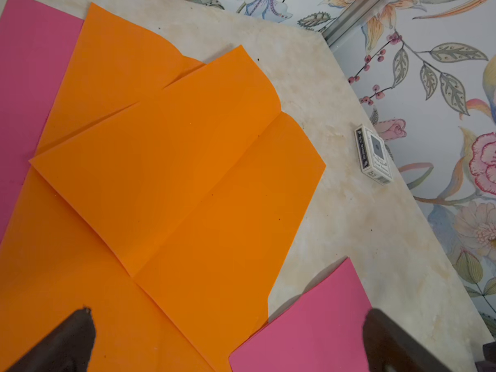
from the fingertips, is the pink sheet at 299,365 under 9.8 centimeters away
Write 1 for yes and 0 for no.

0

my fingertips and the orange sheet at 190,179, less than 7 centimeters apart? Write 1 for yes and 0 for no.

0

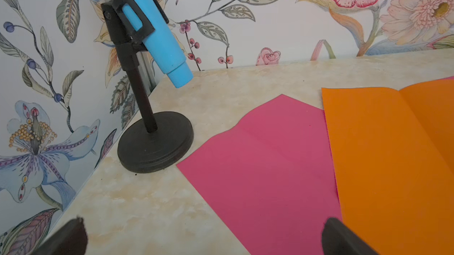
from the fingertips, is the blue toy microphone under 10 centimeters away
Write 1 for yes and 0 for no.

0

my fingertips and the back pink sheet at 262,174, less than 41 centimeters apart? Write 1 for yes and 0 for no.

1

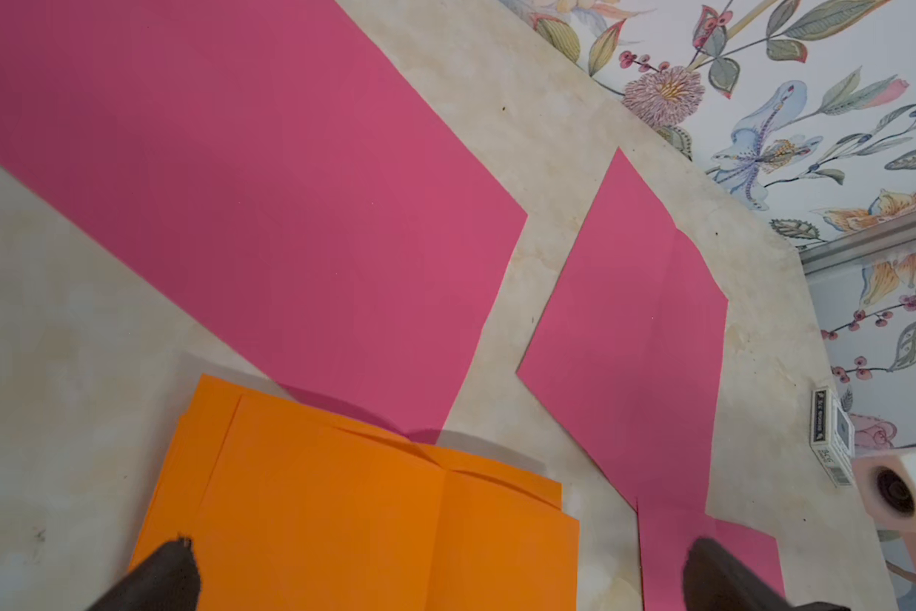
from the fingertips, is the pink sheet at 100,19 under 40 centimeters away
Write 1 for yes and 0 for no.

1

